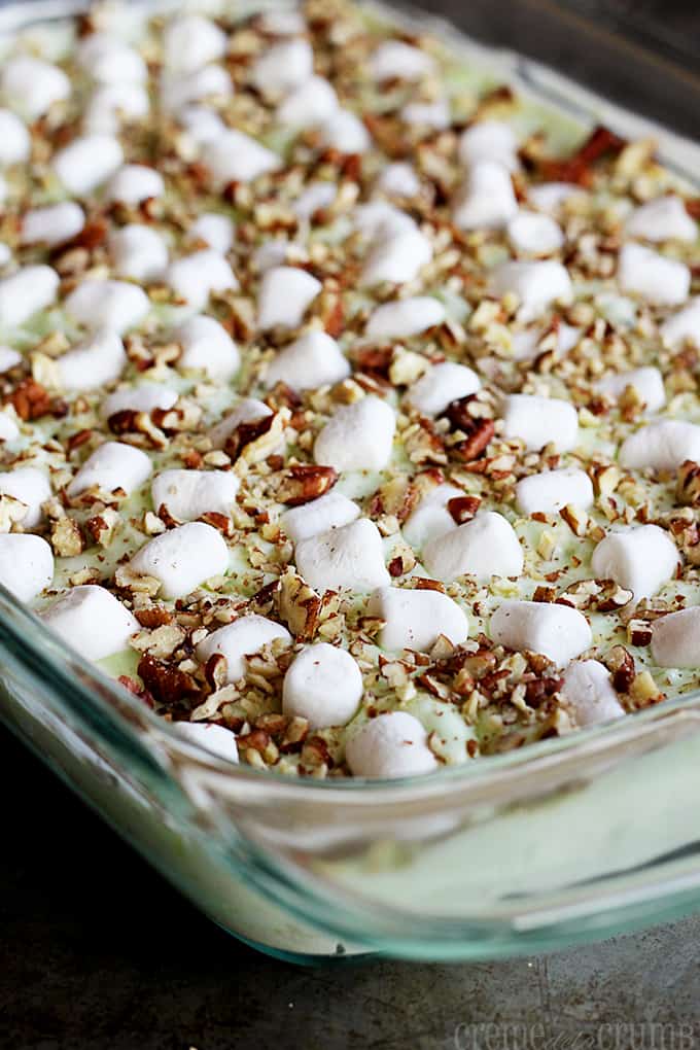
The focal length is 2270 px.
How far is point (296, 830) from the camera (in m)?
0.27
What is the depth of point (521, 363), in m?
0.36
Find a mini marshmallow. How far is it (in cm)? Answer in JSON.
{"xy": [541, 629], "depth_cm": 30.9}
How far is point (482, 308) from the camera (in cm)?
36.7
